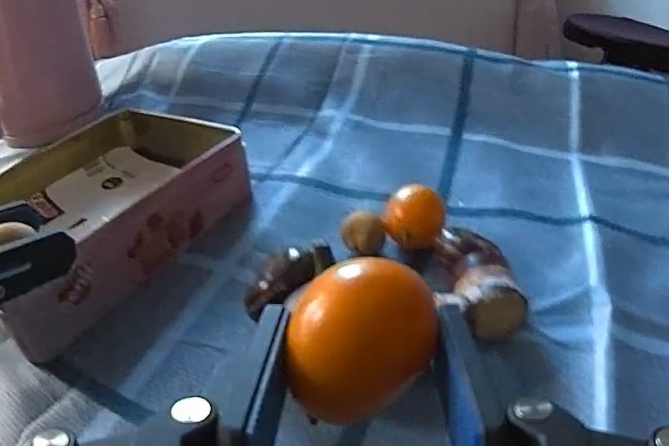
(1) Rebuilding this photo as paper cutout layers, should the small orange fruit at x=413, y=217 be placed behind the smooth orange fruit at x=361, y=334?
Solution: yes
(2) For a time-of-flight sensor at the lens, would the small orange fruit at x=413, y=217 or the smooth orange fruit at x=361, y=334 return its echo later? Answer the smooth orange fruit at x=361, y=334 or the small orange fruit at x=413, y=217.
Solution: the small orange fruit
